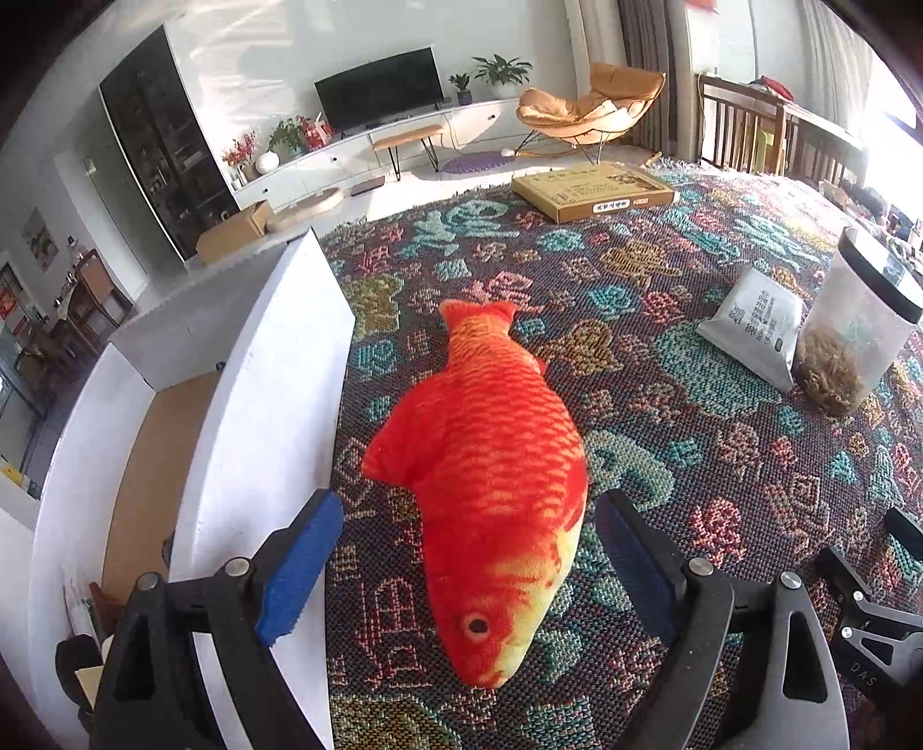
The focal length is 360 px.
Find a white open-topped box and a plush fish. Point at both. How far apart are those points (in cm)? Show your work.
White open-topped box: at (270, 313), depth ≈ 17.4 cm
Plush fish: at (485, 446), depth ≈ 14.9 cm
Gap across the image ≈ 13.6 cm
Depth gap = 17.4 - 14.9 = 2.5 cm
Straight-line distance = √(gap across the image² + depth gap²) = √(13.6² + 2.5²) = 13.8 cm
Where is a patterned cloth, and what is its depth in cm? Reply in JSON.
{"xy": [751, 480], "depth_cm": 16.0}
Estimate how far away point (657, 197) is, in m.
0.352
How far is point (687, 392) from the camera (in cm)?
20.5
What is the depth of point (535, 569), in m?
0.127
